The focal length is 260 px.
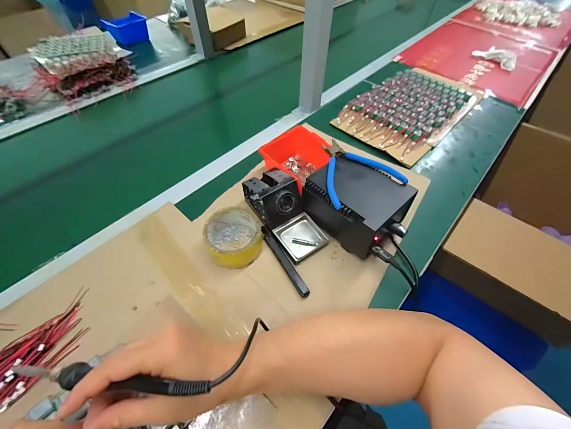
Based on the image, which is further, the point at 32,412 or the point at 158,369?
the point at 32,412

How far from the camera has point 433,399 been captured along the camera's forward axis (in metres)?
0.26

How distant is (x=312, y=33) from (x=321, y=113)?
0.579 ft

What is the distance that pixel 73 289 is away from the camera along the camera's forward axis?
0.37m

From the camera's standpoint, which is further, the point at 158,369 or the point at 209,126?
the point at 209,126

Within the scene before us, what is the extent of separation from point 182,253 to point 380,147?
453 millimetres

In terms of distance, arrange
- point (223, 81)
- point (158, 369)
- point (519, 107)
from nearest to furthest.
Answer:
point (158, 369)
point (519, 107)
point (223, 81)

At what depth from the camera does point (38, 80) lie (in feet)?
2.32

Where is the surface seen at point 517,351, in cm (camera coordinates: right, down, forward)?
(67.0, 39.6, 74.2)

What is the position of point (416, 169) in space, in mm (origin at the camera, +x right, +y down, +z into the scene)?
(289, -99, 567)

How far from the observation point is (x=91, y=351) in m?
0.33

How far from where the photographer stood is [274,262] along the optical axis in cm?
40.9

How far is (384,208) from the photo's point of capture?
1.203 ft

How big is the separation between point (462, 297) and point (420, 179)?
0.52 m

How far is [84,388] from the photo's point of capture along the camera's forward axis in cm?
21.2

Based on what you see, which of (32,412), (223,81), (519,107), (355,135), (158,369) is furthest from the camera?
(223,81)

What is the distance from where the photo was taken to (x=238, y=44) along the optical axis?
0.89 meters

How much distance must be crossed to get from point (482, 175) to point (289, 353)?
0.54m

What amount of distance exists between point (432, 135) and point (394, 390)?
546 mm

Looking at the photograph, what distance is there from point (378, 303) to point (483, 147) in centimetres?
47.0

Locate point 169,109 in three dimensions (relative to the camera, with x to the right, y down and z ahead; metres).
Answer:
(-0.366, -0.332, 0.814)

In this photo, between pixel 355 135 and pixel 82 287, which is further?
pixel 355 135

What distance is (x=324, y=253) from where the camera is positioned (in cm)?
42.0
